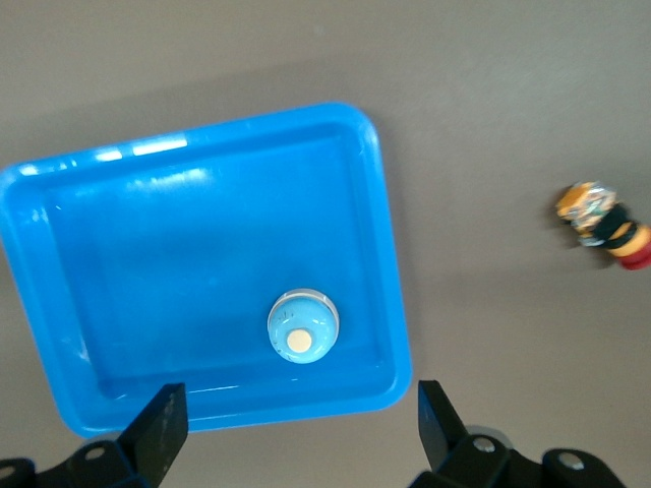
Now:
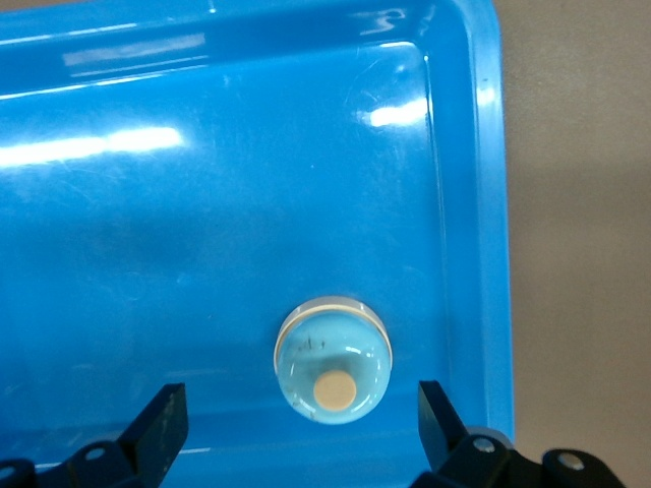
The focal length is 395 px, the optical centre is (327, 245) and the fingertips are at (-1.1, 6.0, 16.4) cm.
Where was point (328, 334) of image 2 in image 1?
[296, 309]
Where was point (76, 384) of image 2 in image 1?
[152, 346]
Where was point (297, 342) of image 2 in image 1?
[278, 314]
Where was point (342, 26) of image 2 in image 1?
[295, 134]
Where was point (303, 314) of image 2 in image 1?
[284, 299]
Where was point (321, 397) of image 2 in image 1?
[292, 345]
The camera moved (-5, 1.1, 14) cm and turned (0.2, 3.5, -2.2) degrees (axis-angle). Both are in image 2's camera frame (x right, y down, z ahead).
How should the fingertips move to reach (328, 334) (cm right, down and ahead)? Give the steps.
In image 1: (296, 309)
Lens distortion: small
Corrected for the turn = (296, 309) rotated by (-0.2, -3.5, 2.2) degrees = (269, 309)
Parallax in x = 269 - 328 = -59 px
Pixels from centre = 269 - 327 = -58 px
Depth = (focal length * move right - pixels from centre * move ahead) / parallax = (395 * (-5) - (-58) * 14) / (-59) = (-1975 - (-812)) / (-59) = -1163 / (-59) = 19.7 cm
Right of the camera = (x - centre x) * depth / focal length = (328 - 327) * 19.7 / 395 = 0.0 cm
Down from the camera = (y - centre y) * depth / focal length = (334 - 245) * 19.7 / 395 = 4.4 cm
From the fingertips = (right, down, depth) - fingertips = (0.0, 4.4, 19.7) - (-1.1, 6.0, 16.4) = (1.1, -1.6, 3.3) cm
Between the fingers? no
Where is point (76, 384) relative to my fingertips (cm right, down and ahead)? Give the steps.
In image 1: (152, 346)
Lens distortion: small
Corrected for the turn = (152, 346) rotated by (-0.2, -3.5, 2.2) degrees = (118, 343)
Parallax in x = 118 - 76 = 42 px
Pixels from centre = 118 - 327 = -209 px
Depth = (focal length * move right - pixels from centre * move ahead) / parallax = (395 * (-5) - (-209) * 14) / 42 = (-1975 - (-2926)) / 42 = 951 / 42 = 22.6 cm
Right of the camera ≈ -14.5 cm
Down from the camera ≈ 8.1 cm
From the fingertips = (right, down, depth) - fingertips = (-14.5, 8.1, 22.6) - (-1.1, 6.0, 16.4) = (-13.4, 2.1, 6.2) cm
Between the fingers? no
